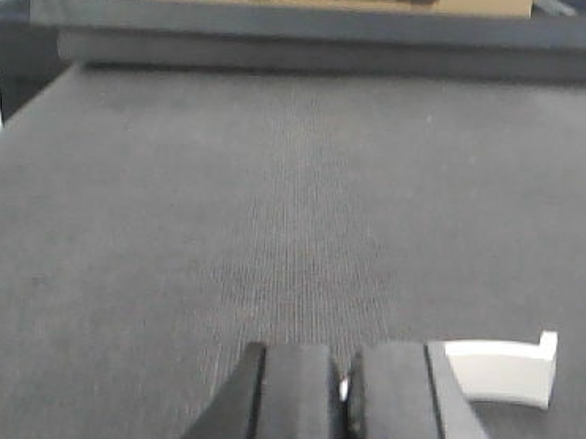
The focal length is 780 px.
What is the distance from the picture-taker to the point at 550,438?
344mm

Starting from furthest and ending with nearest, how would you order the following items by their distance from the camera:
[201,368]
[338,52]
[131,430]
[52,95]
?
[338,52], [52,95], [201,368], [131,430]

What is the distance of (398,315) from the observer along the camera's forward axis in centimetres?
43.3

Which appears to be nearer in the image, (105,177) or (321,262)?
(321,262)

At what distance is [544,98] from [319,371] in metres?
0.81

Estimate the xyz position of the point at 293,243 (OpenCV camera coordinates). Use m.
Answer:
(0.000, 0.016, 0.507)

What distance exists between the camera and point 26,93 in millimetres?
1325

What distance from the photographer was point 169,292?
1.488 feet

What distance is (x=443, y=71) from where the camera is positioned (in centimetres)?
90.3

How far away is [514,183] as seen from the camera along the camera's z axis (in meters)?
0.61

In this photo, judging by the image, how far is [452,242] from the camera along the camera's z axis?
1.690ft

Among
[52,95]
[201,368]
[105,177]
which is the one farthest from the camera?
[52,95]

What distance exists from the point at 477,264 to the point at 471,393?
0.435ft

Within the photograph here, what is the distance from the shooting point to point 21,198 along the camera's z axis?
0.57m

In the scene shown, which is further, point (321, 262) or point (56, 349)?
point (321, 262)

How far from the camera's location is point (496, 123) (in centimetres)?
75.4

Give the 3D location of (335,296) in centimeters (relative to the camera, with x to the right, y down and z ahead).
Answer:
(2.5, 4.4, 44.9)

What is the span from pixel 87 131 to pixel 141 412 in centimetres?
40.0

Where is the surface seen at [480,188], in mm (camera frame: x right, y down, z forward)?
(146, -24, 601)

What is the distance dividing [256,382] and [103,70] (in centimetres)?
84.6

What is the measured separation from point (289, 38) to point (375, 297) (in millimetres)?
501

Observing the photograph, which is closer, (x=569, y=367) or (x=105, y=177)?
(x=569, y=367)

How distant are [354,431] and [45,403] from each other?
305 millimetres
